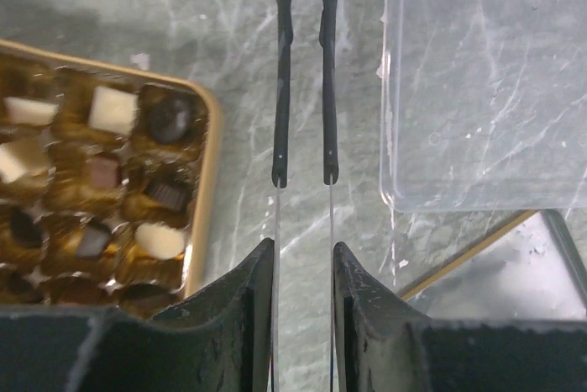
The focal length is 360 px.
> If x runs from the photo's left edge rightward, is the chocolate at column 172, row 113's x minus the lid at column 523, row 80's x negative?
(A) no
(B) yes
B
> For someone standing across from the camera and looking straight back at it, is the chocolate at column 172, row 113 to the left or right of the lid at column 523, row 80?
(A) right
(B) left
A
